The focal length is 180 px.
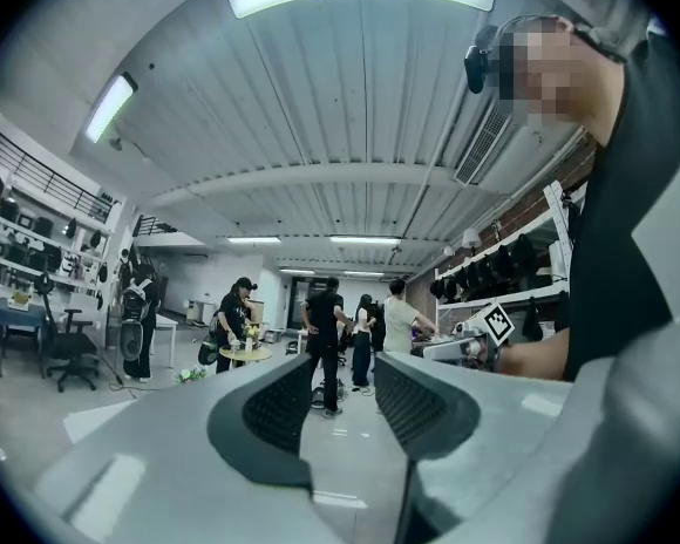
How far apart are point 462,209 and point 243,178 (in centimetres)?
317.6

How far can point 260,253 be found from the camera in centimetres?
453.5

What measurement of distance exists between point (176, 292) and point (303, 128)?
18.570 feet

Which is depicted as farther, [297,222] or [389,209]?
[297,222]

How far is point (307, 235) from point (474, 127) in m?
3.40

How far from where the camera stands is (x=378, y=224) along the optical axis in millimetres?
3134

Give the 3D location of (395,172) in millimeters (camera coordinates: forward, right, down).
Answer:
(1702, 598, -1062)

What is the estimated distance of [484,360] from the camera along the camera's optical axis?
0.23 m

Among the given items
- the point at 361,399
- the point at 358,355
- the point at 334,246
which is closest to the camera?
the point at 361,399

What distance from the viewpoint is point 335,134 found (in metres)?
1.45

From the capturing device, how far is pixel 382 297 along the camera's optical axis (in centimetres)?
467.4

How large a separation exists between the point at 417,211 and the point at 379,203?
66.8 centimetres

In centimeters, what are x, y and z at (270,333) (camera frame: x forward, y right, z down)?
(465.4, -194.6, 173.3)

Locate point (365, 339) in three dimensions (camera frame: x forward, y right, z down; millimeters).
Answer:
(2953, 434, 1169)

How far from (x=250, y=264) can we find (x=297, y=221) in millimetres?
2134

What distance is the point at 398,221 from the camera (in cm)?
292.8

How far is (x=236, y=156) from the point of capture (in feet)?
5.58

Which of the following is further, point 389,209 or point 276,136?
point 389,209

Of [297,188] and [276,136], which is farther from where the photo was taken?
[297,188]

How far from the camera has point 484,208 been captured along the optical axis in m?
2.18

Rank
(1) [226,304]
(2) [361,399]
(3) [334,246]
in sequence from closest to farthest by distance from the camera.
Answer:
(1) [226,304], (2) [361,399], (3) [334,246]

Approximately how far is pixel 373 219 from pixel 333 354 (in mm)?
2250

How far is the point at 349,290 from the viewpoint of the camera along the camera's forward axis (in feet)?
15.27
